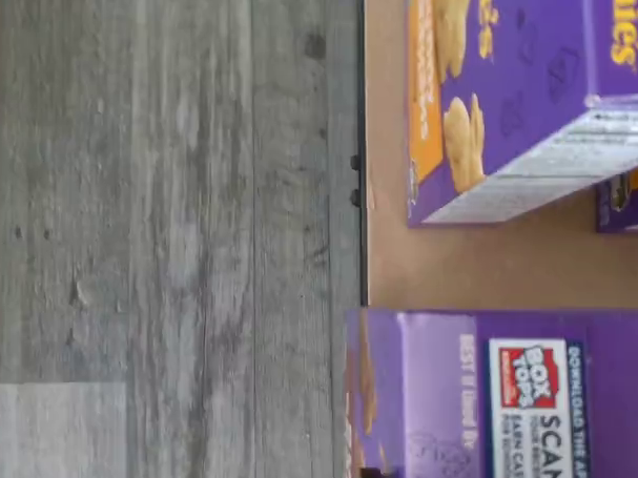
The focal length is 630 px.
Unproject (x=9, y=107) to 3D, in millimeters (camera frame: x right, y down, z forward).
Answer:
(-188, -80, 393)

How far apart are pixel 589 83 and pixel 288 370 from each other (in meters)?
0.287

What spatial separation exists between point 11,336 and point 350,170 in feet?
0.744

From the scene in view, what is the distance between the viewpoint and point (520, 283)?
330mm

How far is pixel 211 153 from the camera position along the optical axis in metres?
0.398

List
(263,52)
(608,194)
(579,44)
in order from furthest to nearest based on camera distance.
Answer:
(263,52) > (608,194) > (579,44)

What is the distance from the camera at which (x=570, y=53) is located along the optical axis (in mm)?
142

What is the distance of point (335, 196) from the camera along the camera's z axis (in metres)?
0.401

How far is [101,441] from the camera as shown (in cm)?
37.5

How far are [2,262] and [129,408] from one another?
0.377 ft

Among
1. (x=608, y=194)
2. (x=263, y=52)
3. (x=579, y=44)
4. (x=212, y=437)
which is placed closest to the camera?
(x=579, y=44)

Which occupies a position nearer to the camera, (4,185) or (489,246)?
(489,246)

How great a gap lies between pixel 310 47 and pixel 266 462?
0.260 meters

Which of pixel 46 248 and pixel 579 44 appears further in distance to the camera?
pixel 46 248

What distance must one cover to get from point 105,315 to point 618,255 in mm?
292

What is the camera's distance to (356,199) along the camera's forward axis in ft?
1.144

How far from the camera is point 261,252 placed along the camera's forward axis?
15.51 inches

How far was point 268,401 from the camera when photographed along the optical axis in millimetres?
384

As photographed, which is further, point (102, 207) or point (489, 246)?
point (102, 207)

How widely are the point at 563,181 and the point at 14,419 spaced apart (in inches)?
12.98

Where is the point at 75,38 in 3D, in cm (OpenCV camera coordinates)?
(-15.1, -12.4, 40.0)

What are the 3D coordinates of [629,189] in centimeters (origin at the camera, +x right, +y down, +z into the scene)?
(14.8, -2.3, 30.2)

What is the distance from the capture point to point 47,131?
0.393m
